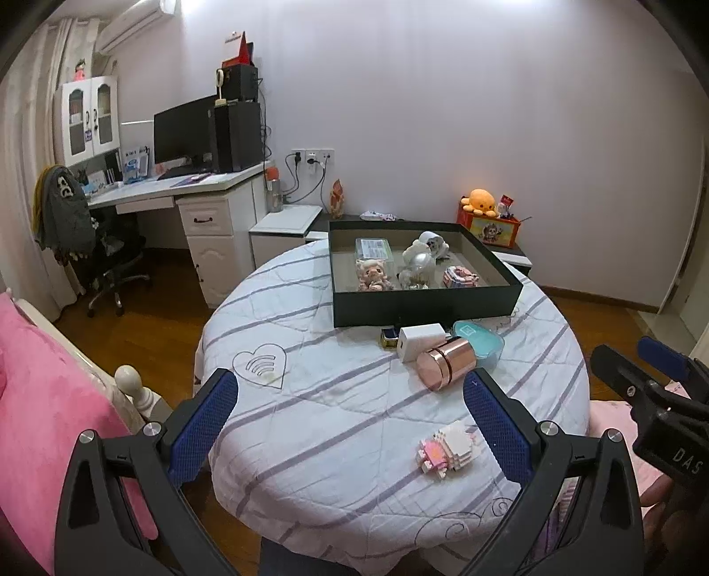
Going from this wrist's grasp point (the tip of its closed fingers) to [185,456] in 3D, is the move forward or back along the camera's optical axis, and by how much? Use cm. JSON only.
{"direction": "back", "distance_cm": 7.0}

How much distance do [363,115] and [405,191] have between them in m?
0.500

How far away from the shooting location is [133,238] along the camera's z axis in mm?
1421

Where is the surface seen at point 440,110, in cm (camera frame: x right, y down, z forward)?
(49.3, -96.9, 116.5)

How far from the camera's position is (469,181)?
1.365m

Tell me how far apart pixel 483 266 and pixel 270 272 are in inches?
14.87

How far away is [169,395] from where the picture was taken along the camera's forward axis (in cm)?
95.7

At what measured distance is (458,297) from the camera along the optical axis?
0.341 m

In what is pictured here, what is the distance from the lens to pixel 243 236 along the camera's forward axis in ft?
4.153

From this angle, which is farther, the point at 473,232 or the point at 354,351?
the point at 473,232

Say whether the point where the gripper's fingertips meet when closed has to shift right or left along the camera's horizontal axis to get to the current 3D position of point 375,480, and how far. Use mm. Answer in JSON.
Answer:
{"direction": "right", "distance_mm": 23}

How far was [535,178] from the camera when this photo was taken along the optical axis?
1257mm

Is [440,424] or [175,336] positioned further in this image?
[175,336]

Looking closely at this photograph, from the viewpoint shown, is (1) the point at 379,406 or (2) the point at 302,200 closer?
(1) the point at 379,406

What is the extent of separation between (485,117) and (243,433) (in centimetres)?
165.7

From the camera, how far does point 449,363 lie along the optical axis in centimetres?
25.7

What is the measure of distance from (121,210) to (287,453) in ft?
5.504

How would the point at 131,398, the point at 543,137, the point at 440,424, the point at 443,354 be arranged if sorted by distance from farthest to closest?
the point at 543,137, the point at 131,398, the point at 443,354, the point at 440,424

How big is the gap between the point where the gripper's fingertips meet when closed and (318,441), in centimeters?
13.9

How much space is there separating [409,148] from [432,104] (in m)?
0.294

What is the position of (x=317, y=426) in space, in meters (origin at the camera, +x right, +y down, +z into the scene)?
(-0.029, 0.127, 0.235)

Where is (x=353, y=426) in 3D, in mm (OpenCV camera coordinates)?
(5, 127, 236)

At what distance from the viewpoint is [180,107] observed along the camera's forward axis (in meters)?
1.126

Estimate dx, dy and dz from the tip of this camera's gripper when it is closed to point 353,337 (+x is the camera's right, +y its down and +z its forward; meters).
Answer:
(0.007, 0.022, 0.206)

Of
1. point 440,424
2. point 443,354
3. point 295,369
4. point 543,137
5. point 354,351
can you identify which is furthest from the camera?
point 543,137

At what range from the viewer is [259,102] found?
4.044ft

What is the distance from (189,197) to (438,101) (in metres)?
1.351
